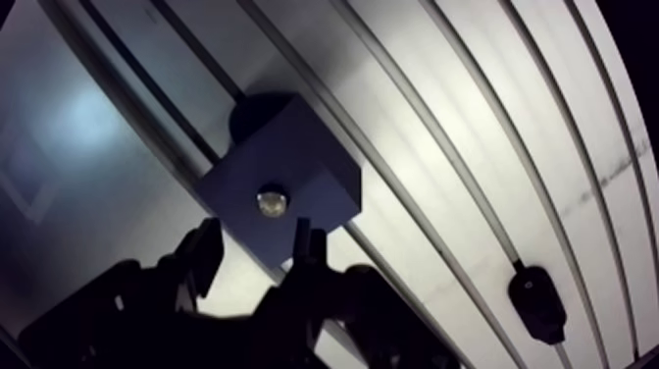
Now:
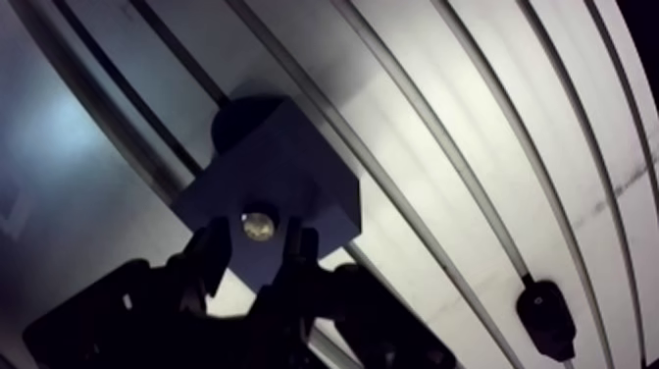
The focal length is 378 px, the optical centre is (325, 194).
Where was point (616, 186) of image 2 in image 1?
[601, 178]
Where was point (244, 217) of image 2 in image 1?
[259, 196]
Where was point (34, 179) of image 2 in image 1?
[59, 167]
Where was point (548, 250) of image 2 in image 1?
[537, 237]
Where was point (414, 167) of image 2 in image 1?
[411, 157]
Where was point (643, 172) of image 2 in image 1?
[628, 164]
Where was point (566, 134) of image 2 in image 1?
[551, 129]
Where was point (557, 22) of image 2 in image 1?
[542, 26]
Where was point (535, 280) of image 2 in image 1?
[526, 265]
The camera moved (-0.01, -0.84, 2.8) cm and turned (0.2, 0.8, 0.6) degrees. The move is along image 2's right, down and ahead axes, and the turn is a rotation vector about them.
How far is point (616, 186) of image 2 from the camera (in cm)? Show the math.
Match in image 1: (601, 178)
Lens distortion: too large to triangulate
Estimated depth ≈ 23.9 cm
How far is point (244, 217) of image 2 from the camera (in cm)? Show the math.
Match in image 1: (259, 196)
Lens distortion: small
Without the rotation = (259, 196) rotated by (-0.2, -0.8, -0.6) degrees = (254, 198)
Disparity in y = 198 - 217 = -19 px
Pixels from centre = 198 - 194 = 4 px
Depth = (focal length × move down - pixels from centre × move ahead) / disparity = (378 × (-0.84) - 4 × 2.8) / (-19) = (-317.52 - 11.2) / (-19) = -328.72 / (-19) = 17.3 cm
